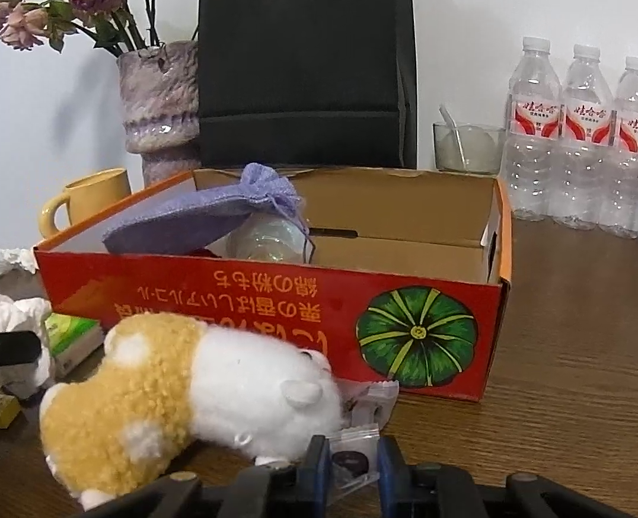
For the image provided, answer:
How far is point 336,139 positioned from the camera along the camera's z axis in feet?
1.573

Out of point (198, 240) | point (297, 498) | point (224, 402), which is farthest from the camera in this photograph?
point (198, 240)

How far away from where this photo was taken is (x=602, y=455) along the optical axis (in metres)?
0.167

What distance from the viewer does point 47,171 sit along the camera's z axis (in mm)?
840

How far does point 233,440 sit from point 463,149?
1.386 ft

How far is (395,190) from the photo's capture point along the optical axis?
413mm

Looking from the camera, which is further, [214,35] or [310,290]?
[214,35]

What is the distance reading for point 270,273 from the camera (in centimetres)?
22.0

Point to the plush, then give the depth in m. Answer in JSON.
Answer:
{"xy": [173, 395], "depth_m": 0.174}

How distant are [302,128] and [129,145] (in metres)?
0.261

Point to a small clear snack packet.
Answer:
[351,457]

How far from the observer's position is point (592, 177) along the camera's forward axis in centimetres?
44.2

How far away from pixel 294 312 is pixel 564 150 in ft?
1.302

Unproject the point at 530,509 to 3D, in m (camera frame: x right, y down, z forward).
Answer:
(0.039, 0.045, 0.064)

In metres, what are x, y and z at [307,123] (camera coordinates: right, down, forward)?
(-0.015, -0.154, 0.485)

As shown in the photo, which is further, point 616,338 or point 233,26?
point 233,26

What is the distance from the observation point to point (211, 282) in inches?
9.31

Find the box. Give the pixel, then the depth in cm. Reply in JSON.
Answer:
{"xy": [292, 300], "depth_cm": 22.3}

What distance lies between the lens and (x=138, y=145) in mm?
561

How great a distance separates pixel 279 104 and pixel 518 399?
16.08 inches
